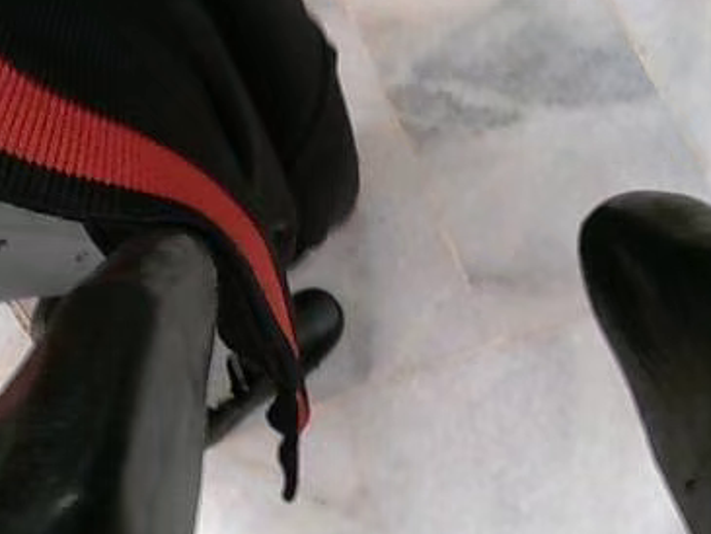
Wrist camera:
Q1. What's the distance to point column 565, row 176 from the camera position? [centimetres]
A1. 69.6 centimetres

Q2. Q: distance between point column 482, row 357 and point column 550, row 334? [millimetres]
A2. 60 millimetres

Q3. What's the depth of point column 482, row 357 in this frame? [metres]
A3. 0.673 metres

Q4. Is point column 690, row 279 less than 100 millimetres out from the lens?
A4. yes

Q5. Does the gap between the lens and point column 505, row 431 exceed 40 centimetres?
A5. yes

